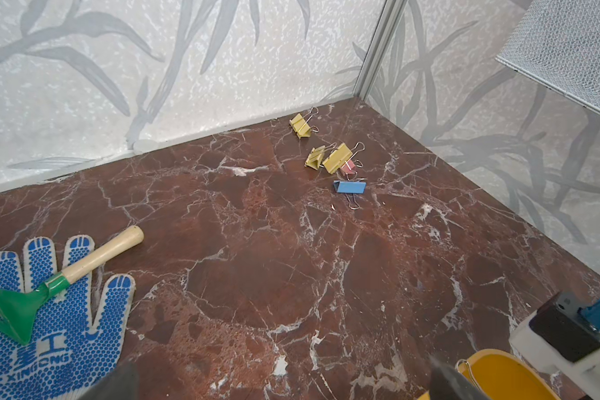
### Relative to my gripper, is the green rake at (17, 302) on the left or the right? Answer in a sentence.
I'm going with left.

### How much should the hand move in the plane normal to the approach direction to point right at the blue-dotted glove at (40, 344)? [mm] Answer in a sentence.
Move 225 millimeters to the left and 142 millimeters down.

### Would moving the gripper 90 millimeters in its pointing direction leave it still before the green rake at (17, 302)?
Yes

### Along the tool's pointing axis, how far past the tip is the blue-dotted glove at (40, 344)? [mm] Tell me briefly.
136 millimeters.

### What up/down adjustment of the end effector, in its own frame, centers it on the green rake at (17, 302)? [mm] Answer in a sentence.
The gripper's vertical error to the green rake at (17, 302), expressed in its own frame, is 121 millimeters down.

